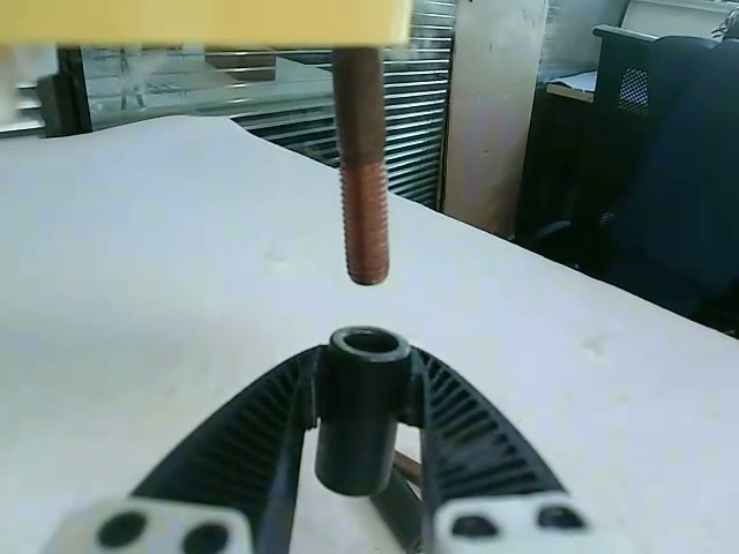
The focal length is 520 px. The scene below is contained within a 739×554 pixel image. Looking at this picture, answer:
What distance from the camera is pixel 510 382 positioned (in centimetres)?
34.7

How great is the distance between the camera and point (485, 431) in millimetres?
100

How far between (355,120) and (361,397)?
2.45 inches

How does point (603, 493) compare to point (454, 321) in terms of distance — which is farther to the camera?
point (454, 321)

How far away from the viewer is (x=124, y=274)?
385mm

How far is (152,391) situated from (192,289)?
108 mm

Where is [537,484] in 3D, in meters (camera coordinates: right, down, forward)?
(0.026, 0.034, 0.086)

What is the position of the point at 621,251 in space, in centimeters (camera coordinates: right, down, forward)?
(31.5, -3.5, 68.0)

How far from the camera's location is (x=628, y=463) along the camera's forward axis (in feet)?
0.990

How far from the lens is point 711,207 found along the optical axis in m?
0.573

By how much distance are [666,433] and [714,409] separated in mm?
52

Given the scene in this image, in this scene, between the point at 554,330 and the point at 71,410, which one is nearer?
the point at 71,410

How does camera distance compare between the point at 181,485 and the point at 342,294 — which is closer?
the point at 181,485

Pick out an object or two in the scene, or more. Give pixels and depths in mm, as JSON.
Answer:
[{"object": "black sleeve", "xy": [361, 405], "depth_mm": 122}]

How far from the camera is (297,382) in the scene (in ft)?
0.377

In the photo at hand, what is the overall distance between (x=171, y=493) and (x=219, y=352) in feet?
0.829

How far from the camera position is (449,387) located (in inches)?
4.52

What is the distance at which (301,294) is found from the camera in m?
0.398
